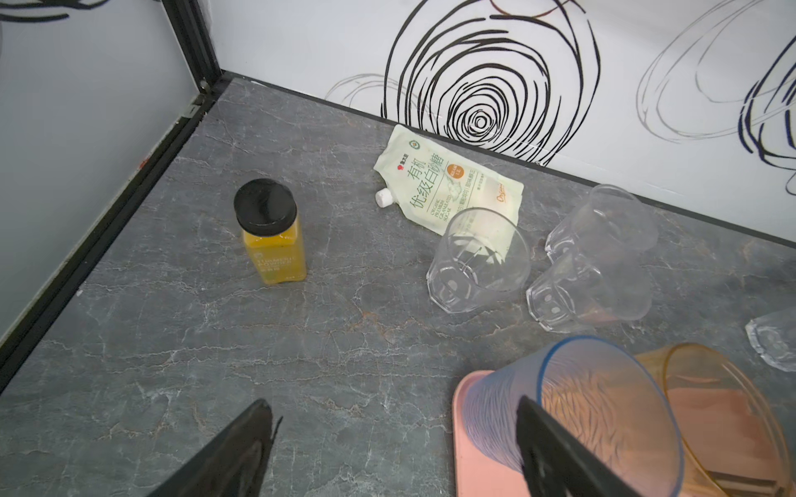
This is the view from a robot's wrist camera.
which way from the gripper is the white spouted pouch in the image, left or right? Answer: right
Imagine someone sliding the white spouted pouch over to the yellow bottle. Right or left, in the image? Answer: left
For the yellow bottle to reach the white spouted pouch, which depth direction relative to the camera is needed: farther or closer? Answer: farther
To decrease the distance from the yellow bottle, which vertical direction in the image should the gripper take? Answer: up
